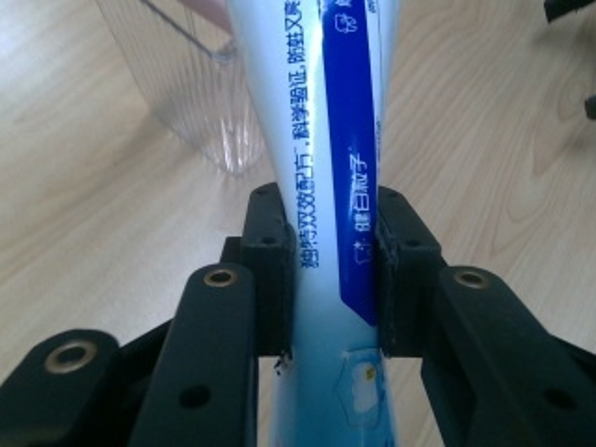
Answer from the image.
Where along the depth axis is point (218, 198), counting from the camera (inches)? Its depth is about 9.8 in.
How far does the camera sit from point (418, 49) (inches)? Around 12.2 in.
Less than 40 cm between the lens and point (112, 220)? Yes
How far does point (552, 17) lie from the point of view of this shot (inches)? It's 12.4 in away.
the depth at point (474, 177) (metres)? It's about 0.271 m away.
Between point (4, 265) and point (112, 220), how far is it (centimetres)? 6.0 cm
